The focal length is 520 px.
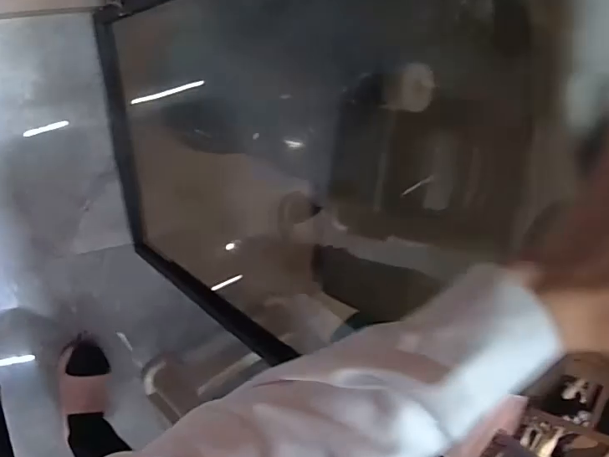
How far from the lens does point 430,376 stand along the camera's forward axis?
0.703 feet

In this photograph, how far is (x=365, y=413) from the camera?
22.3 centimetres

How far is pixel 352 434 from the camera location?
22.0 cm

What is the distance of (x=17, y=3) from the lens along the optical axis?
610 mm

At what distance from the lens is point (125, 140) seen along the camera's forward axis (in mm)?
816

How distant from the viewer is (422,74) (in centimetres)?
56.8

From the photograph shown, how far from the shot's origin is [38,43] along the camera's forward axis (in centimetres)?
69.5

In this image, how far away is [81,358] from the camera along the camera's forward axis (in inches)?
33.31

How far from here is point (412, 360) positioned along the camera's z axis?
0.222 meters
